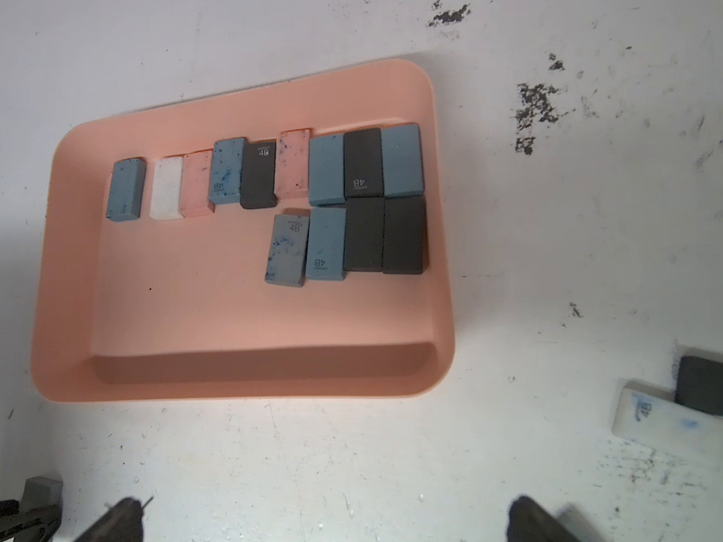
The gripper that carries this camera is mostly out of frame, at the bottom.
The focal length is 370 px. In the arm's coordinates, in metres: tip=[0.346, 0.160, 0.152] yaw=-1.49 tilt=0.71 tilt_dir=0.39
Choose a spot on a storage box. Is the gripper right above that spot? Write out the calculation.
Storage box: at (201, 306)
Going straight down, the gripper lands at: (383, 446)
Gap right in the image ≈ -0.129 m
Gap up in the image ≈ 0.086 m
Image right, in the arm's axes = (cos(yaw), sin(yaw)) = (cos(-1.49), sin(-1.49)) = (0.081, -0.997)
Image up, in the arm's axes = (-sin(yaw), cos(yaw)) = (0.997, 0.081)
Move = gap right × image right + gap up × image up = -0.129 × (0.081, -0.997) + 0.086 × (0.997, 0.081) = (0.075, 0.136) m
Target = tip + move = (0.346, 0.160) + (0.075, 0.136) = (0.421, 0.296) m
Distance to move = √(0.075² + 0.136²) = 0.155 m
Lined up (within 0.02 m)? 0.155 ≥ 0.02, so no
